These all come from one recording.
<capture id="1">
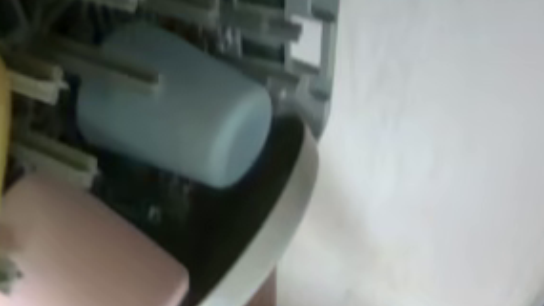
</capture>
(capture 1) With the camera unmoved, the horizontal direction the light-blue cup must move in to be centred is right.
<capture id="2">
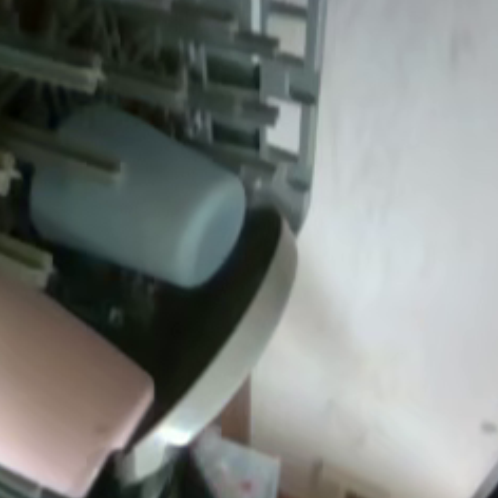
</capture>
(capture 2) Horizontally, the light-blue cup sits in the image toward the left.
